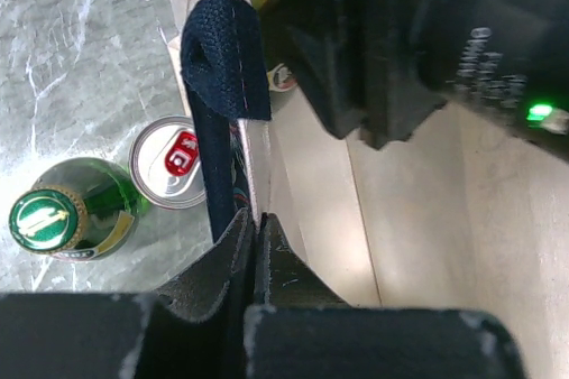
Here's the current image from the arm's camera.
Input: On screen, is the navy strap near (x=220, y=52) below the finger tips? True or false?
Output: False.
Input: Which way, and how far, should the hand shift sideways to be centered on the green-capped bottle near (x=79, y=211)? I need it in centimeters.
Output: Roughly 7.6 centimeters left for the green-capped bottle near (x=79, y=211).
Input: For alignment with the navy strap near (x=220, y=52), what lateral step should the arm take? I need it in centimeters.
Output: It comes to 1.1 centimeters left.
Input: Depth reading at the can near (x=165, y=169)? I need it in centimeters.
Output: It's roughly 23.8 centimeters from the lens.
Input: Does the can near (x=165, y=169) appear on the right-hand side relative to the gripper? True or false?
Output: False.
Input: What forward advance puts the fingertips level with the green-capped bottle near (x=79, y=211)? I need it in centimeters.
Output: Roughly 1.9 centimeters ahead of the tips.
